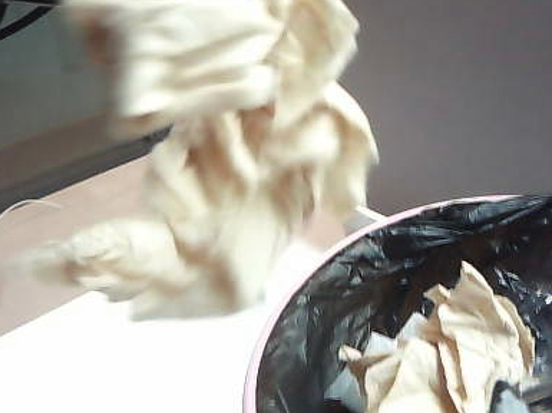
On the wrist cam picture, the bin near (311, 390) is away from where the fingers aim, vertically, by 160mm down.
Laterally, the bin near (311, 390) lies away from the gripper tips by 12mm to the right.
The along-axis distance from the fingertips to the bin near (311, 390) works out to 119mm.
